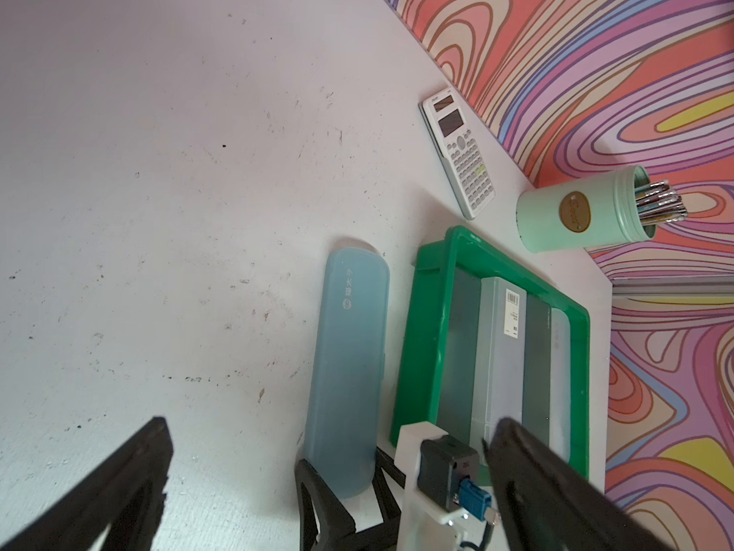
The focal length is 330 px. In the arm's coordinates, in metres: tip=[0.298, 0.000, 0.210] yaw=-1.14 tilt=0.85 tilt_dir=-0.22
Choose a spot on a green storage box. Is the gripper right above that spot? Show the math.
Green storage box: at (418, 343)
Where the gripper would land: (183, 358)
Offset right in the image: about 0.235 m
Offset up in the image: about 0.000 m
Image right, in the arm's axes = (cos(yaw), sin(yaw)) = (cos(-1.14), sin(-1.14)) = (0.418, -0.909)
Image up, in the arm's axes = (-sin(yaw), cos(yaw)) = (0.909, 0.418)
Move = offset right * image right + offset up * image up = 0.235 * (0.418, -0.909) + 0.000 * (0.909, 0.418) = (0.098, -0.214) m
Goal = tip + move = (0.298, 0.000) + (0.098, -0.214) = (0.396, -0.214) m
Distance to move = sqrt(0.098^2 + (-0.214)^2) = 0.235 m
Lined up (within 0.02 m)? 0.235 >= 0.02, so no
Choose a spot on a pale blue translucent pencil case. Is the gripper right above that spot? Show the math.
Pale blue translucent pencil case: at (349, 363)
Where the gripper would land: (183, 358)
Offset right in the image: about 0.150 m
Offset up in the image: about -0.014 m
Image right, in the arm's axes = (cos(yaw), sin(yaw)) = (cos(-1.14), sin(-1.14)) = (0.418, -0.909)
Image up, in the arm's axes = (-sin(yaw), cos(yaw)) = (0.909, 0.418)
Move = offset right * image right + offset up * image up = 0.150 * (0.418, -0.909) + (-0.014) * (0.909, 0.418) = (0.050, -0.142) m
Goal = tip + move = (0.298, 0.000) + (0.050, -0.142) = (0.348, -0.142) m
Distance to move = sqrt(0.050^2 + (-0.142)^2) = 0.151 m
Lined up (within 0.02 m)? 0.151 >= 0.02, so no
